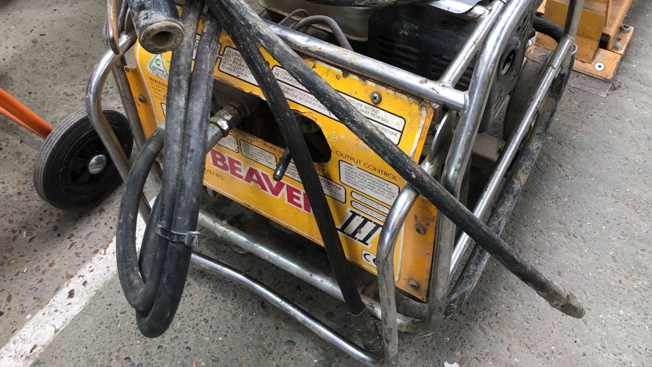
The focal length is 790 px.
Seen from the camera, of the black engine cover and the black hydraulic hose @ [366, 130] the further one is the black engine cover.
The depth of the handle grip tube @ [152, 6] is 80.3 cm.
The segment joining the black hydraulic hose @ [366, 130] and the black engine cover @ [440, 46] has a length of 26.3 cm.
Measured point to point, the handle grip tube @ [152, 6] and pixel [126, 256] are 30.9 cm apart.
Depth-wise, of pixel [359, 228] and pixel [126, 256], the nearer is pixel [126, 256].
